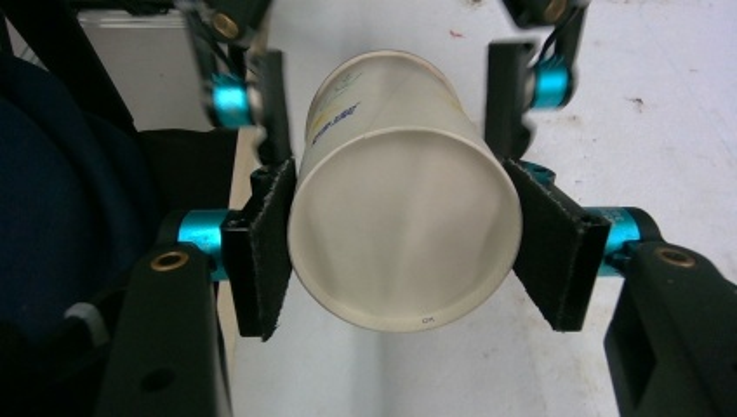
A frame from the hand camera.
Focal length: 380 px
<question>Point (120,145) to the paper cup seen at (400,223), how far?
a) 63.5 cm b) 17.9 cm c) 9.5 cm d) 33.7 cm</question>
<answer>d</answer>
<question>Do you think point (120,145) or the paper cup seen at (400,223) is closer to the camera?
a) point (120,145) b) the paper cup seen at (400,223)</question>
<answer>b</answer>
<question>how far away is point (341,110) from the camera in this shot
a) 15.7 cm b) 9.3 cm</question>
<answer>b</answer>
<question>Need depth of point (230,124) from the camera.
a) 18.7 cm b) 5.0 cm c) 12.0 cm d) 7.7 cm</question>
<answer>c</answer>
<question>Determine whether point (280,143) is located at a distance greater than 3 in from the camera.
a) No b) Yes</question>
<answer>b</answer>
